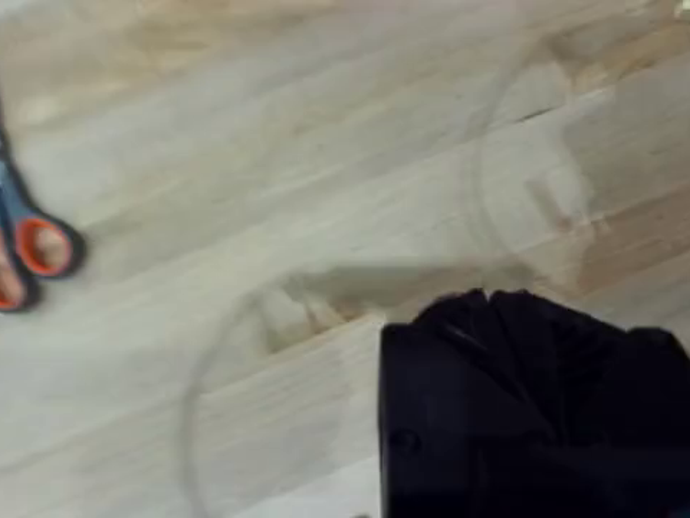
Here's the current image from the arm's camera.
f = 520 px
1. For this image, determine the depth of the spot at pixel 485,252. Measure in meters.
0.377 m.
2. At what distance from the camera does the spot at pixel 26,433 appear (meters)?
Around 0.384 m.
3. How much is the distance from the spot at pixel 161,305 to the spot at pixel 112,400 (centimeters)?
7.5 cm
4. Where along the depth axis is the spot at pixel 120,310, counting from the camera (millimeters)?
390 mm.
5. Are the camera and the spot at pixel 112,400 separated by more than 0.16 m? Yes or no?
yes
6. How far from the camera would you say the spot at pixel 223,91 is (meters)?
About 0.405 m from the camera.
